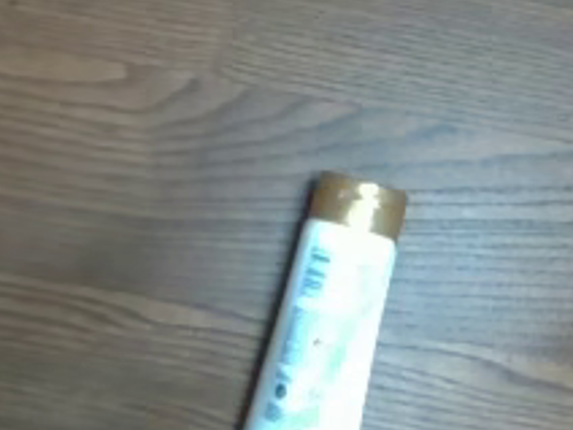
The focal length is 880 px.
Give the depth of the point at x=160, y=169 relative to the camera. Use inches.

I'd estimate 19.0 inches.

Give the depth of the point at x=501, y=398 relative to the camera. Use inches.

I'd estimate 18.8 inches.

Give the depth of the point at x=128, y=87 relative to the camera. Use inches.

I'd estimate 19.2 inches.

